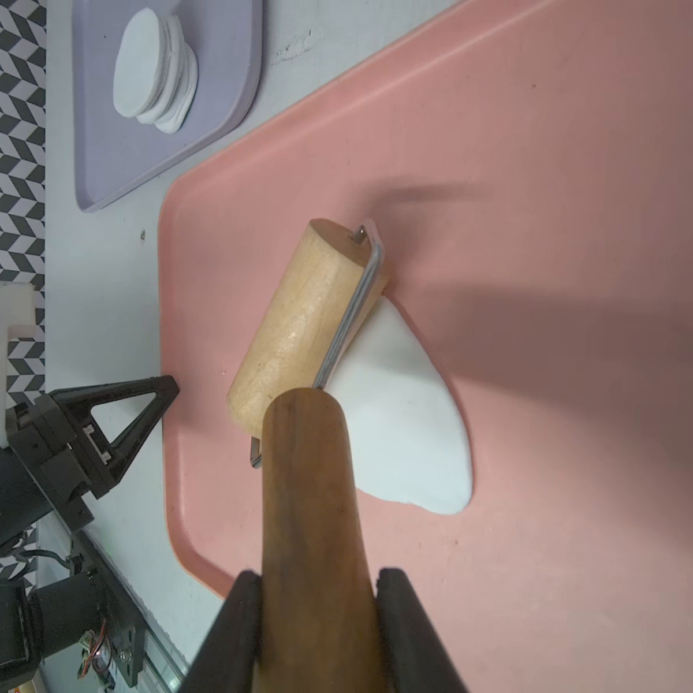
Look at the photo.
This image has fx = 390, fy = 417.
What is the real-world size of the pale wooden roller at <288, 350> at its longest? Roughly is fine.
~100 mm

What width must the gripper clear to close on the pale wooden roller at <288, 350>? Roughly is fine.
~33 mm

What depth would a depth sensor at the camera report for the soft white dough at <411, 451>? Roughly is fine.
~172 mm

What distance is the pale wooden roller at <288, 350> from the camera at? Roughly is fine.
~171 mm

